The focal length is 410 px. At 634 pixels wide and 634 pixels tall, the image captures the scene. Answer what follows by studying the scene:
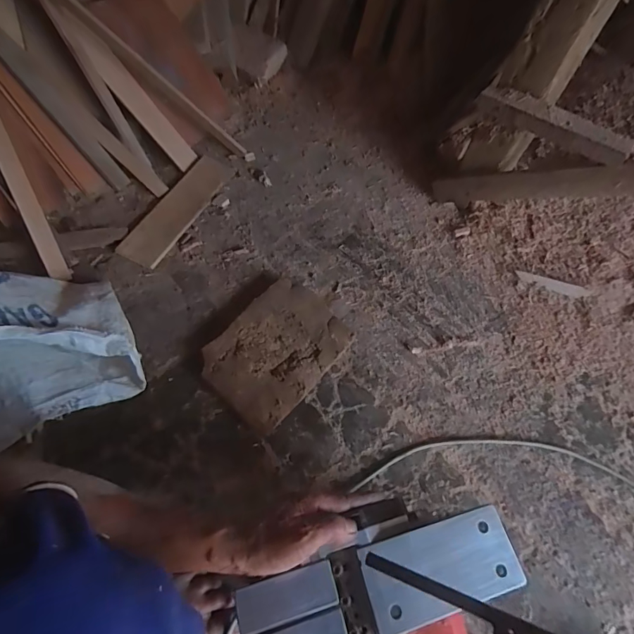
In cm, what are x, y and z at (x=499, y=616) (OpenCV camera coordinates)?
(12.4, 20.3, 27.9)

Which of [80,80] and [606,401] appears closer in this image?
[606,401]

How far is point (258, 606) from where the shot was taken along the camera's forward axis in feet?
1.205

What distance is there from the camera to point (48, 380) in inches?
20.86

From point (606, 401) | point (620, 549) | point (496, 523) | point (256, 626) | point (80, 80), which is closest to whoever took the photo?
point (256, 626)

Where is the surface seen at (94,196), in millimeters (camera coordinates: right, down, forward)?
(-436, -235, 802)

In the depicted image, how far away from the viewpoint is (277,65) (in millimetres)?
1019

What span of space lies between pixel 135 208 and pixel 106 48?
0.886 feet

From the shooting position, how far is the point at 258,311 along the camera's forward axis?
68.2 centimetres

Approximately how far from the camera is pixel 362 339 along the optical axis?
69.5 cm

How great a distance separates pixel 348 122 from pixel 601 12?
0.545 metres

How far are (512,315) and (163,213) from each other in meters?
0.689

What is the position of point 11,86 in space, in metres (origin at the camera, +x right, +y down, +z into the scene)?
(-0.526, -0.396, 0.706)

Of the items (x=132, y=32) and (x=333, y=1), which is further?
(x=333, y=1)

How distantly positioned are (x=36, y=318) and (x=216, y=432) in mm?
284

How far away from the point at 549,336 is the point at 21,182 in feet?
3.251

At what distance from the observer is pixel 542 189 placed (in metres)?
0.734

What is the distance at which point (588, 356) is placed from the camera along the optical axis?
730 mm

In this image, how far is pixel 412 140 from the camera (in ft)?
3.165

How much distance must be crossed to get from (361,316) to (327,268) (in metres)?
0.119

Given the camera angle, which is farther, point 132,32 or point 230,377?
point 132,32

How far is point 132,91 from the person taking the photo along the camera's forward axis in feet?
2.526

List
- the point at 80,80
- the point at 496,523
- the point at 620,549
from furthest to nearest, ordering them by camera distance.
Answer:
1. the point at 80,80
2. the point at 620,549
3. the point at 496,523
